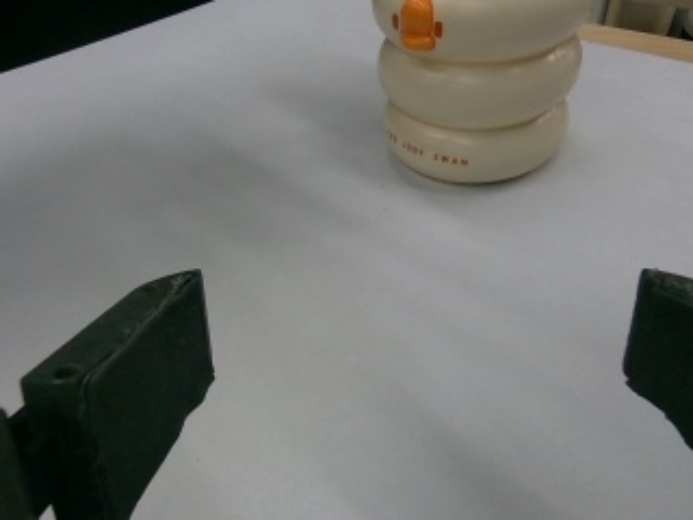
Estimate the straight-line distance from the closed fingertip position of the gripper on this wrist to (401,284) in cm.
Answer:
9.6

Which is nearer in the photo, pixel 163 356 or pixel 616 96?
pixel 163 356

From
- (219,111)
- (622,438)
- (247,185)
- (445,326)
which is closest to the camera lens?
(622,438)

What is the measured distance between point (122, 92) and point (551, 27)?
0.337 m

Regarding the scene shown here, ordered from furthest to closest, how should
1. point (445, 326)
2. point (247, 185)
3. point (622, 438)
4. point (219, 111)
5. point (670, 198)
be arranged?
point (219, 111) → point (247, 185) → point (670, 198) → point (445, 326) → point (622, 438)

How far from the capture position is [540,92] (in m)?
0.213

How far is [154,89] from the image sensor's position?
0.389 m

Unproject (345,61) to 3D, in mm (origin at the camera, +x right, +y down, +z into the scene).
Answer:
(0, -164, 388)

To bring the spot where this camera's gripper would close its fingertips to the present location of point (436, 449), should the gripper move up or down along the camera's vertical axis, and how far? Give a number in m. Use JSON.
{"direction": "down", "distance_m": 0.056}

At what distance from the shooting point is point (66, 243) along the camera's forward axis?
0.258 meters

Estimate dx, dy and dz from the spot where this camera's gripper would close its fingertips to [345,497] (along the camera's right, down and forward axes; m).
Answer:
(-0.016, 0.068, 0.036)

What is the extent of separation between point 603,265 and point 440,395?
0.097 meters

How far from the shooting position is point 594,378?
0.536ft

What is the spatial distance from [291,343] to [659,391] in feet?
0.446

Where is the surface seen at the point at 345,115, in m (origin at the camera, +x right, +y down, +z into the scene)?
(0.000, -0.099, 0.323)

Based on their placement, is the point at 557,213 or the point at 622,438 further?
the point at 557,213

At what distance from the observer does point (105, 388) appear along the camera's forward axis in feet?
0.210

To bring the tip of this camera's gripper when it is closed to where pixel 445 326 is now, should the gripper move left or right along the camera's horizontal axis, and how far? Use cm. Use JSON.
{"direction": "right", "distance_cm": 2.4}

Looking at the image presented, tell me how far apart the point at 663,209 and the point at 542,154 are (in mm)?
64

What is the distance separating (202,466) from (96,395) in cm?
11.3

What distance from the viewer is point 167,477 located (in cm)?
16.0

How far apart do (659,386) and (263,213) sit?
0.206 meters

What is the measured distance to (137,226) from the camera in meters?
0.262

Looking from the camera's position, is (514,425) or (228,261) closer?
(514,425)

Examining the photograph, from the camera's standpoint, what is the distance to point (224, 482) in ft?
0.514

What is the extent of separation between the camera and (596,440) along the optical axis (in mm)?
148

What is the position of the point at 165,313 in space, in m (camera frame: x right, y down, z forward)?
(-0.030, 0.009, 0.079)
